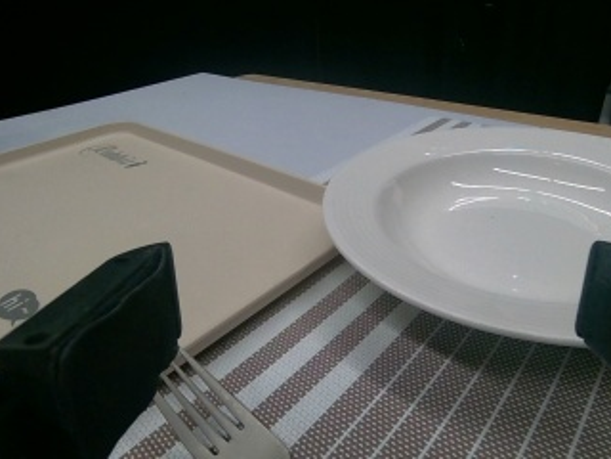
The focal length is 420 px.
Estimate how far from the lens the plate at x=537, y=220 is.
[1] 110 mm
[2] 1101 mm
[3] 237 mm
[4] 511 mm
[3]
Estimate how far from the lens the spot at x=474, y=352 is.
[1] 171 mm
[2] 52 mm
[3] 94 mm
[1]
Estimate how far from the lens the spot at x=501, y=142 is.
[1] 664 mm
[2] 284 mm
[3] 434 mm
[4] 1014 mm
[2]
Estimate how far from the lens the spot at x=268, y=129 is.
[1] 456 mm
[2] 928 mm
[1]
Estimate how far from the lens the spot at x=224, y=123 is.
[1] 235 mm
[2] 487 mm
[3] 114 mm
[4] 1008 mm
[2]
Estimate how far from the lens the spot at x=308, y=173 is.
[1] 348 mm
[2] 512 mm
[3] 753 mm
[1]
